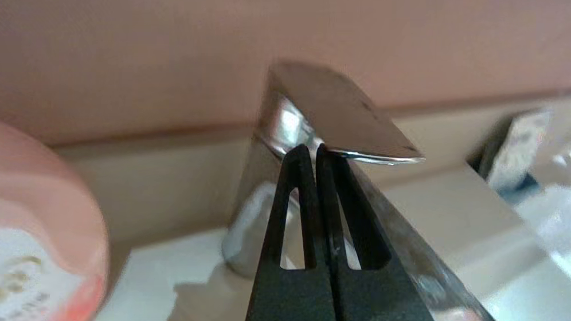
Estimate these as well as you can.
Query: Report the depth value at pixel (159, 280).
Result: 263 mm
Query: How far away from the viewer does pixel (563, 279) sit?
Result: 346 mm
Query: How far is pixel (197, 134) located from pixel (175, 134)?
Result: 14 mm
